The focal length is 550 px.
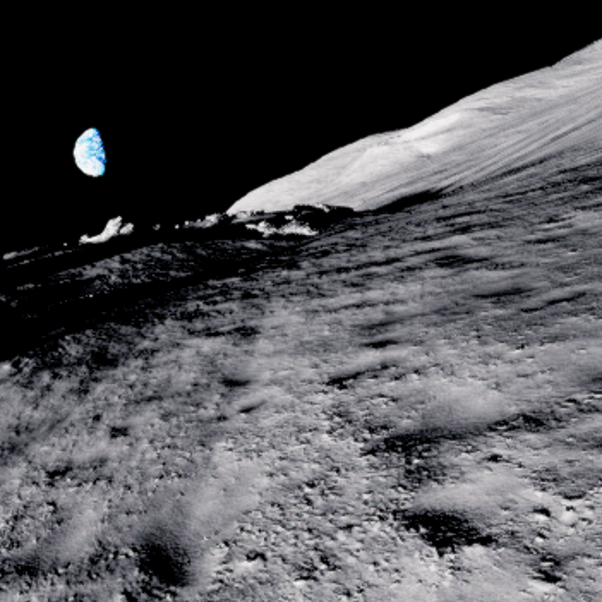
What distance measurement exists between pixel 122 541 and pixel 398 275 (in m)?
8.39

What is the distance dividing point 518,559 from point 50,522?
5.01 m

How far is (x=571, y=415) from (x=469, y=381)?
125 centimetres

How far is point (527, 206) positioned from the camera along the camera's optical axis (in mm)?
15307

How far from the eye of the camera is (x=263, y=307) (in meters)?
13.8

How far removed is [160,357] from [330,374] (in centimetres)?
581

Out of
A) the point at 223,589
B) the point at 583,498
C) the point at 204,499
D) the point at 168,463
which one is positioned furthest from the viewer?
the point at 168,463

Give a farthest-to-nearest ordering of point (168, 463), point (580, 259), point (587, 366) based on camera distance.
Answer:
point (580, 259)
point (168, 463)
point (587, 366)

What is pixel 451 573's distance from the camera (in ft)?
11.4

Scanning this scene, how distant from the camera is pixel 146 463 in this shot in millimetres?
6851

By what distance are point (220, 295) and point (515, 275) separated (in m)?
10.3

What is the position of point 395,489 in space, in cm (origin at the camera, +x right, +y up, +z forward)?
(68, -141, 445)

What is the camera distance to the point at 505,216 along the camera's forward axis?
15.1 metres

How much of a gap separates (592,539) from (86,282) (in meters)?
25.8

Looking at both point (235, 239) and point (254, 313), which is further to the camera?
point (235, 239)

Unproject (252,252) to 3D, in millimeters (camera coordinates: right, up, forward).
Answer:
(-2591, 2544, 27915)

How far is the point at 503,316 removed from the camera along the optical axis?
23.5 ft

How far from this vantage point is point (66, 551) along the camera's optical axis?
17.9 feet

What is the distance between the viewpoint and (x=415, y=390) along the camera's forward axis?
19.5 feet

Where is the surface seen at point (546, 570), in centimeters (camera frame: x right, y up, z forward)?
(126, -140, 323)

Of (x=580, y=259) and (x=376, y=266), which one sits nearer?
(x=580, y=259)

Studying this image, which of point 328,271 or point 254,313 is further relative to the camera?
point 328,271

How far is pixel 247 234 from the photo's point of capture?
35393mm
